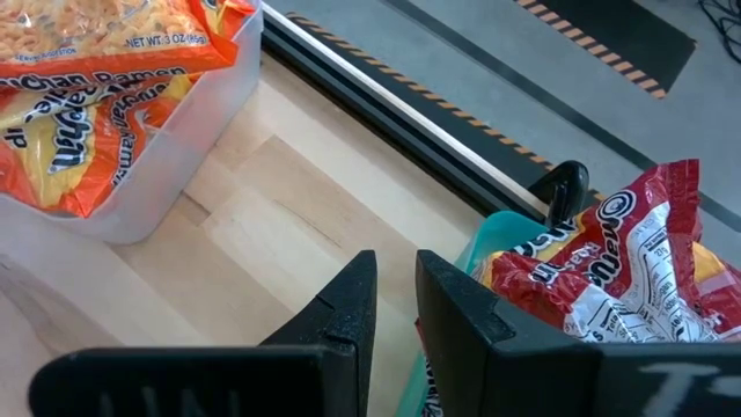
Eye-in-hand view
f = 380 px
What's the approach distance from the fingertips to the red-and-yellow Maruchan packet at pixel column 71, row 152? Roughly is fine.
9 cm

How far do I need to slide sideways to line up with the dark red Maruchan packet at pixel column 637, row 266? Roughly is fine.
Right: 8 cm

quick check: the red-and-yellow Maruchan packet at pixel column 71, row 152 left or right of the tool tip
Left

